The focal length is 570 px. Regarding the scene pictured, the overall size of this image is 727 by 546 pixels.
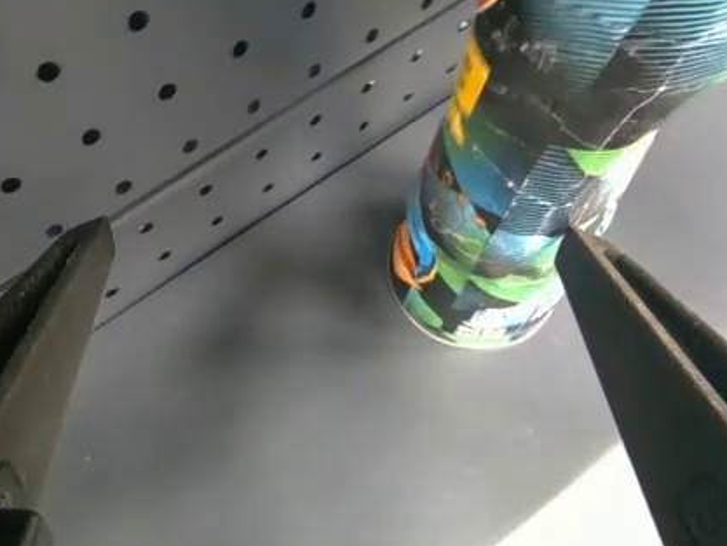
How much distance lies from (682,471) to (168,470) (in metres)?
0.159

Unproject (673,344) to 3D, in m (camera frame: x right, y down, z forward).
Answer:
(0.048, 0.011, 0.097)

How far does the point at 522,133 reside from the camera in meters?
0.128

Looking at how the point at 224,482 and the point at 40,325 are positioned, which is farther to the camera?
the point at 224,482

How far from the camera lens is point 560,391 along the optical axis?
0.219 metres

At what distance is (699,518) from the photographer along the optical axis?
89 mm

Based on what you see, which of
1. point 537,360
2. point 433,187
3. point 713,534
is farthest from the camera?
point 537,360

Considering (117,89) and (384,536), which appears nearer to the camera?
(117,89)

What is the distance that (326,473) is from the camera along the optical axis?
0.655 ft

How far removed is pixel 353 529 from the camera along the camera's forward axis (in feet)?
0.635

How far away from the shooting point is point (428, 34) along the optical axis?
8.87 inches

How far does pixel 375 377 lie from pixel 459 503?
50 millimetres

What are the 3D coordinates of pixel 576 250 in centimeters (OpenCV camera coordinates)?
(4.3, -0.5, 12.6)

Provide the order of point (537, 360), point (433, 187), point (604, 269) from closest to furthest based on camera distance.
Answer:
point (604, 269)
point (433, 187)
point (537, 360)

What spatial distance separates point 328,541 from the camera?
19.1 centimetres

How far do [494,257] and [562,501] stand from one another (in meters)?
0.096

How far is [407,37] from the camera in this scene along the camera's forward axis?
21.8 cm

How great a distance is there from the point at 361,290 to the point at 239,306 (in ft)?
0.158

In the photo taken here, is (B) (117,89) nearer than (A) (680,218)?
Yes

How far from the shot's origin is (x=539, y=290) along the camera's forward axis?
0.582ft

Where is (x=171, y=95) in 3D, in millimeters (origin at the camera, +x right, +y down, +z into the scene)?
(-55, -51, 160)

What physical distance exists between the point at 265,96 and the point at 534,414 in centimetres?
14.5

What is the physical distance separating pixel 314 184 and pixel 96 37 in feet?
0.427
